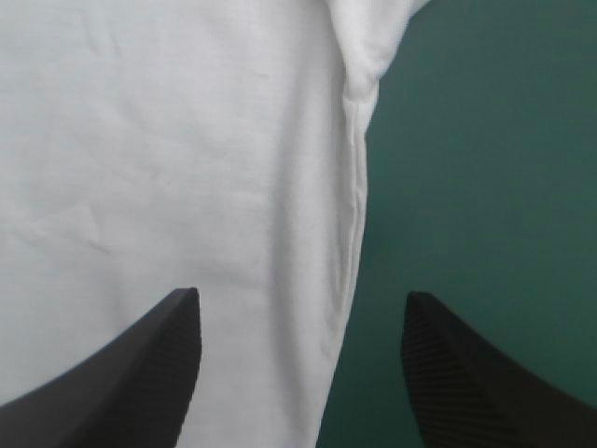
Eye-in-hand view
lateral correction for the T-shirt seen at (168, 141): left
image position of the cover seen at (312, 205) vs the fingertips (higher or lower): higher
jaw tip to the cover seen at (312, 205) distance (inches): 3
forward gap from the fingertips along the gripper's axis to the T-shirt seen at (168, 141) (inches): 3
